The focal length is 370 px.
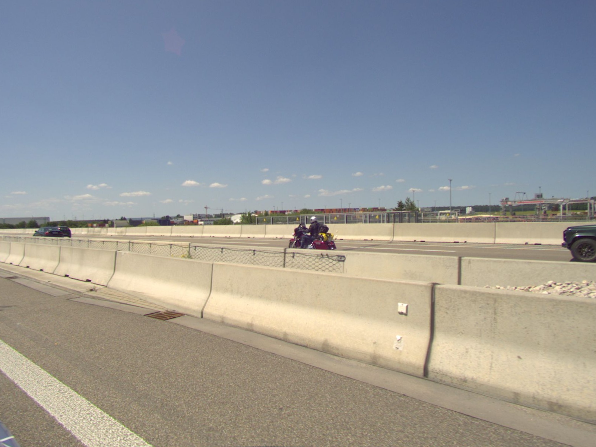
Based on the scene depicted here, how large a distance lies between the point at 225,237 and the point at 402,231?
18054mm

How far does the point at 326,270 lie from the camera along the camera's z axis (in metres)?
7.30

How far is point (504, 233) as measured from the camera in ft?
71.0

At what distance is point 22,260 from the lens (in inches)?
487

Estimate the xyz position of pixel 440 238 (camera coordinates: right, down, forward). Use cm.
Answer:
(879, 92, 2372)

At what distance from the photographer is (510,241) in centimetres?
2139

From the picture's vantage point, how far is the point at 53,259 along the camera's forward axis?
34.5ft

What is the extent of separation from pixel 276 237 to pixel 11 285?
2365cm

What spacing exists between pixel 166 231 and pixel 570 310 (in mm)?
43895

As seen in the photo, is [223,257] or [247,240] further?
[247,240]

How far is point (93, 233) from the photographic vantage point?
59916 mm

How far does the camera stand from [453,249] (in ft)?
66.0

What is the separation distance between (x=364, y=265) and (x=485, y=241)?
1807 centimetres

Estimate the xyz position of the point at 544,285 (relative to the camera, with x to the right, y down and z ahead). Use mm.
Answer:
(3242, 802, 5173)

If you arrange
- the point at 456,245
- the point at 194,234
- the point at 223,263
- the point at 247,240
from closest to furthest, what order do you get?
the point at 223,263
the point at 456,245
the point at 247,240
the point at 194,234

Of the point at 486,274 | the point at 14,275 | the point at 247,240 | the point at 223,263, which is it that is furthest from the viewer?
the point at 247,240

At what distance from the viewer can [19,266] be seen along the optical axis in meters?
12.2

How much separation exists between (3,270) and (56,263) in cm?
356

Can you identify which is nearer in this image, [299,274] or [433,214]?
[299,274]

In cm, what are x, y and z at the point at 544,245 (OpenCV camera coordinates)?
(1279, 111, 2036)

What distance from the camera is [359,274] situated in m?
6.82

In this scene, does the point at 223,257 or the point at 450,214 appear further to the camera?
the point at 450,214

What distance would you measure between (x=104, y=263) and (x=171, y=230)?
35828mm
